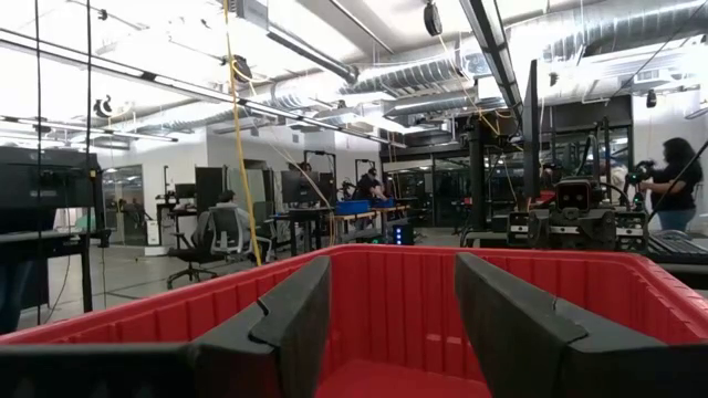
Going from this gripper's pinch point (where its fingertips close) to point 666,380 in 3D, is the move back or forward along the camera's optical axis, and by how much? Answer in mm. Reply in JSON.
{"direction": "back", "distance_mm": 69}

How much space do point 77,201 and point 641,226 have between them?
290.5 centimetres

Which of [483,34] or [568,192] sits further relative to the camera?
[483,34]

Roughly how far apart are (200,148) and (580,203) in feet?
19.370

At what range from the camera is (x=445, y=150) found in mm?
5986

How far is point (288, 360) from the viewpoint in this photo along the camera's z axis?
6.7 centimetres

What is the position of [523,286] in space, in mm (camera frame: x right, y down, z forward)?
(37, 19, 79)

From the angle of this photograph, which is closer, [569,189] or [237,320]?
[237,320]

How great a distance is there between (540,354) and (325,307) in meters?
0.053

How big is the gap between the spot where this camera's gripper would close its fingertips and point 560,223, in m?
0.519

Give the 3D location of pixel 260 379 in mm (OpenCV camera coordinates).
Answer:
(-15, 27, 54)

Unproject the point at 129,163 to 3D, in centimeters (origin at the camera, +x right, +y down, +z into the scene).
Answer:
(-358.2, -62.3, 560.3)

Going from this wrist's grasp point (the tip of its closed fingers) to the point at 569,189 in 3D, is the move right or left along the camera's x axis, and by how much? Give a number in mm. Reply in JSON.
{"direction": "right", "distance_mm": 330}

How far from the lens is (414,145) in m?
6.102

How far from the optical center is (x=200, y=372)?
0.038 m

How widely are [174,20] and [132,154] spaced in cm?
294.5

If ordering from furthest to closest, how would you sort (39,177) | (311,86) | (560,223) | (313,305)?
(311,86)
(39,177)
(560,223)
(313,305)

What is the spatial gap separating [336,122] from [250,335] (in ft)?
20.148

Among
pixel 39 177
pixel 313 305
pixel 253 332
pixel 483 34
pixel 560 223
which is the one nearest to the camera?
pixel 253 332

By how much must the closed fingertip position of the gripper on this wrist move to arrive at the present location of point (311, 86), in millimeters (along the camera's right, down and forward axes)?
(-710, -1808, 5411)

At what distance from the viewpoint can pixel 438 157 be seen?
6011 millimetres

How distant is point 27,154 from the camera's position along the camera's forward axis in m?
2.113

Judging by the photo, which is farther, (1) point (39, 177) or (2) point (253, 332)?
(1) point (39, 177)

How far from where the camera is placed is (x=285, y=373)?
6.6 cm

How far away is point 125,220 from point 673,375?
21.906 feet

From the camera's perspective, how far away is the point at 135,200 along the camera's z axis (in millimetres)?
5599

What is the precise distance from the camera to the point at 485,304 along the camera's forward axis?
84mm
